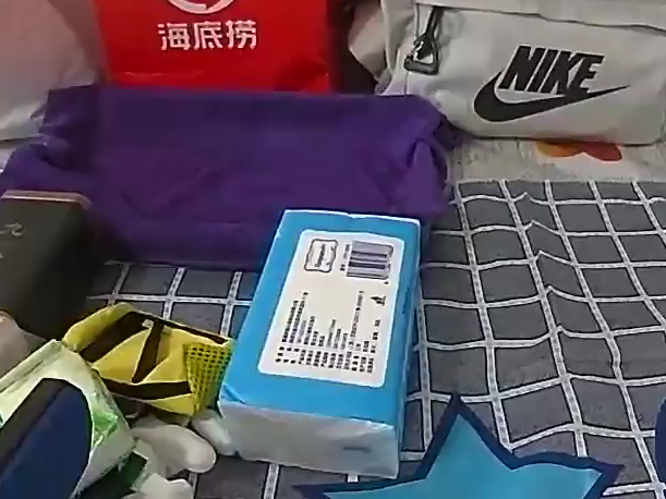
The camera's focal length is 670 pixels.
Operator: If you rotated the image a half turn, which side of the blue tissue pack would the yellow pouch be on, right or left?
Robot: right
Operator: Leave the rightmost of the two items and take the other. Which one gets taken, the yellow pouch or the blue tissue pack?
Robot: the yellow pouch
